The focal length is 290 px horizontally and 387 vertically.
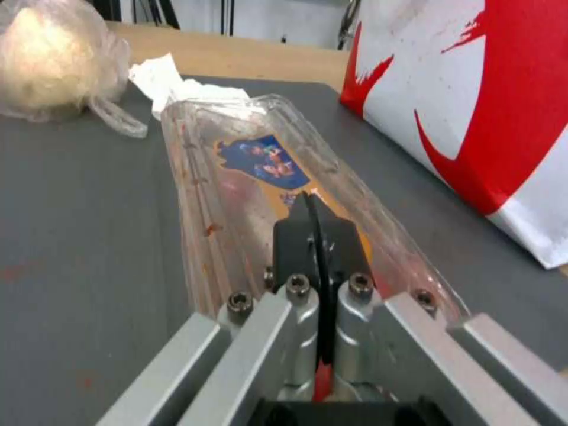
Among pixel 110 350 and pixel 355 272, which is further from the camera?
pixel 110 350

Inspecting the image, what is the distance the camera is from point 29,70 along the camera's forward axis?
0.726ft

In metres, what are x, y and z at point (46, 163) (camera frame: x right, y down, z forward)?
(-0.166, -0.027, 0.200)

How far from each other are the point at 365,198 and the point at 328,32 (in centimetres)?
351.9

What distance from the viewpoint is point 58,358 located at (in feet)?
0.378

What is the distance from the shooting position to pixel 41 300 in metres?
0.131

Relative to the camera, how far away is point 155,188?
7.98 inches

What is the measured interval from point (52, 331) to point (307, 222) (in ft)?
0.376

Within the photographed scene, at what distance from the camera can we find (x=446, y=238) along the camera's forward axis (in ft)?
0.733

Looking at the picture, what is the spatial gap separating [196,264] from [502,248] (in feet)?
0.762

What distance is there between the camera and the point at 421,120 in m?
0.270

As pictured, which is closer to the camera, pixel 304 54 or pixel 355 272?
pixel 355 272

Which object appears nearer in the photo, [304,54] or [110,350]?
[110,350]

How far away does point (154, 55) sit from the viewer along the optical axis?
0.457 metres

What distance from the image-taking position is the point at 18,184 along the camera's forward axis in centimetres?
18.0

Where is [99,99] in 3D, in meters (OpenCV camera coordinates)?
(-0.162, -0.076, 0.251)

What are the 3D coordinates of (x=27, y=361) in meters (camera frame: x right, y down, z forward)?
(-0.101, 0.043, 0.113)

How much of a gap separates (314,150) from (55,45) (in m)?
0.236

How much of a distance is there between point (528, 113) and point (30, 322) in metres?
0.298

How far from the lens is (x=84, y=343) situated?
121mm

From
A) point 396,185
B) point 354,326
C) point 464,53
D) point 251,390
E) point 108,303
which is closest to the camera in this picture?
point 251,390

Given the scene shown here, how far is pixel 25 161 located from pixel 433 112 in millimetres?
319

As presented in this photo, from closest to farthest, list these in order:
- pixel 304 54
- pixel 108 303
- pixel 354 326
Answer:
pixel 354 326
pixel 108 303
pixel 304 54
